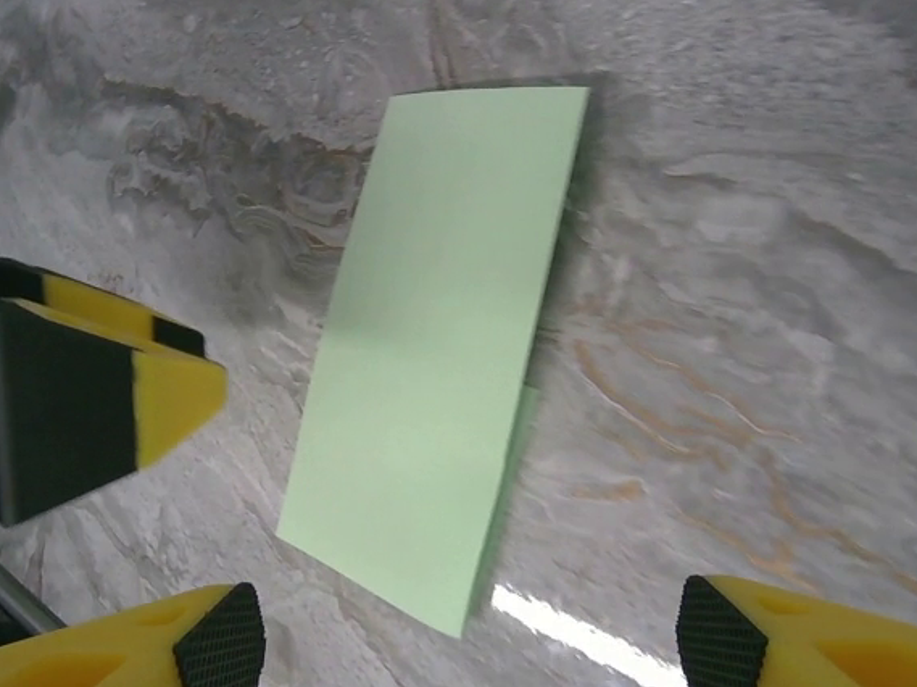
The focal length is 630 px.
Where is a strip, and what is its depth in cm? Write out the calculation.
Pixel: (445, 339)
Opposite edges: (373, 593), (493, 89)
Apparent span = √((493 - 373)² + (593 - 89)²) = 518 px
True span ≈ 20.0 cm
Depth = focal length × true span / apparent span = 630 × 20.0 / 518 = 24.3 cm
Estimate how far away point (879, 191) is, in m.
0.166
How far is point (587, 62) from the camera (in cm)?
21.2
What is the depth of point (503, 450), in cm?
22.3
